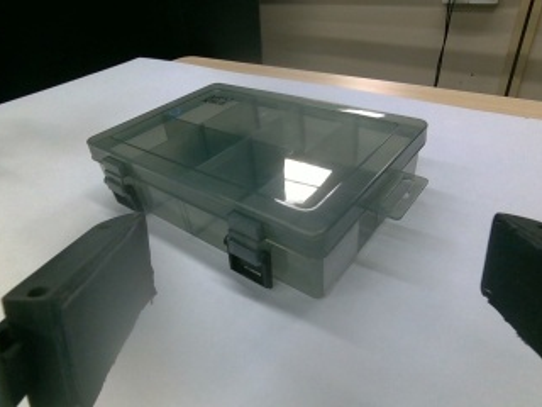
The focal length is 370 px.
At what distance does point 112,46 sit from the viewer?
105.3cm

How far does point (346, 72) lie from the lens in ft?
5.065

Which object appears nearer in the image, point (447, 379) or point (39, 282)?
point (39, 282)

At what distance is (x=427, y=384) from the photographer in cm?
14.9

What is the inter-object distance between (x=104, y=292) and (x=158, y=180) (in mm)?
164

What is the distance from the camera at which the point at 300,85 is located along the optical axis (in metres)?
0.453

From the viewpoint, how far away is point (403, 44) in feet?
4.467

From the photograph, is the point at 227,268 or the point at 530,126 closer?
the point at 227,268

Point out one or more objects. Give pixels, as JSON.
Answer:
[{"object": "box", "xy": [263, 161]}]

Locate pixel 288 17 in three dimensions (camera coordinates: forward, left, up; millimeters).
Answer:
(1544, -76, 783)

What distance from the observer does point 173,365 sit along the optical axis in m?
0.169

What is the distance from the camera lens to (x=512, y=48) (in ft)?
3.912

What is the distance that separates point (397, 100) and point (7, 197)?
0.374m

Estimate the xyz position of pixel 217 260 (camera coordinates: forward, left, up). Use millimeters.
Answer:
(221, 32, -34)

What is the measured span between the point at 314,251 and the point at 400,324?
0.183ft

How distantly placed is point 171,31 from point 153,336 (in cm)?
124.7

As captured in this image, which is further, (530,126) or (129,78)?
(129,78)

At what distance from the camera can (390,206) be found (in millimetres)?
198
